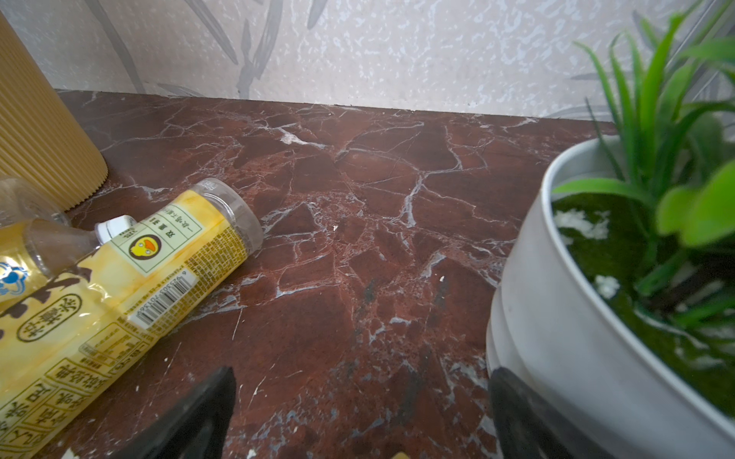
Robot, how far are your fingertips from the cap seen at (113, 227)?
~8.2 inches
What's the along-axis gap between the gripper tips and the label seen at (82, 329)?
~1.5 inches
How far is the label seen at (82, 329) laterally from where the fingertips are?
5.5 inches to the left
